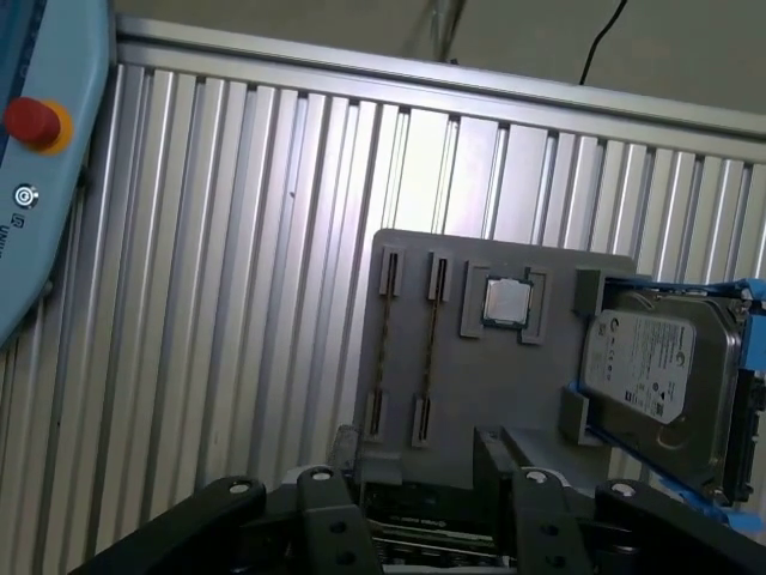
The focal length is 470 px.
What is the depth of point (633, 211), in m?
0.371
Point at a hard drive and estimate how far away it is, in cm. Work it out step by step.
Location: (666, 382)
Endpoints: (666, 475), (679, 286)
Apparent size = √((679 - 666)² + (475 - 286)²) = 189 px
Actual size ≈ 10.5 cm
Depth = focal length × actual size / apparent size = 470 × 10.5 / 189 = 26.1 cm
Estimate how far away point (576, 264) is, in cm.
36.6
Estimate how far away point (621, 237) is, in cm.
37.2
